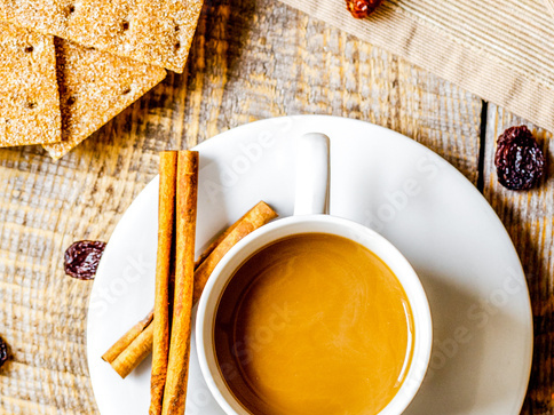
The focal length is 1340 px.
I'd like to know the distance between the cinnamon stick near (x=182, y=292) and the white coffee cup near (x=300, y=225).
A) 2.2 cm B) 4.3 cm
B) 4.3 cm
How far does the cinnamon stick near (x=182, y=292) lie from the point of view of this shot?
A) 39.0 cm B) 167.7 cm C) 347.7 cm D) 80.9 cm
A) 39.0 cm
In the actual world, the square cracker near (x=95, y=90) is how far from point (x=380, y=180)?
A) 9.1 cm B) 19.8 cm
A) 9.1 cm
